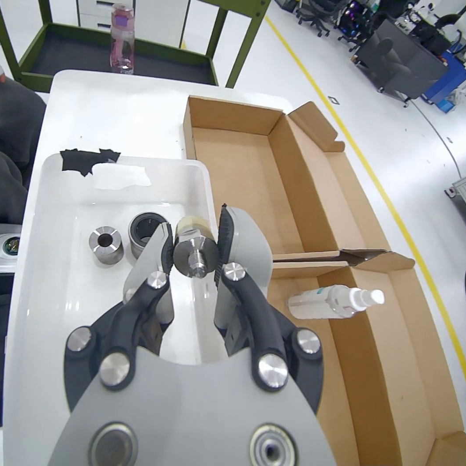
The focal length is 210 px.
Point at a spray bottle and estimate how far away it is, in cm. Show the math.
Location: (332, 302)
Endpoints: (335, 284), (336, 318)
Size in pixels = √((336 - 335)² + (318 - 284)²) = 34 px
Actual size ≈ 4.2 cm
Distance from the camera = focal length × actual size / size in pixels = 210 × 4.2 / 34 = 25.9 cm
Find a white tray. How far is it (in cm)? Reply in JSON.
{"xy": [34, 273], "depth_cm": 22.9}
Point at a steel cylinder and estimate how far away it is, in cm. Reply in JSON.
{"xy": [105, 246], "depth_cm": 27.6}
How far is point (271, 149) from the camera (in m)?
0.48
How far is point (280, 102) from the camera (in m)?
0.58
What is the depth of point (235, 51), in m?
1.98
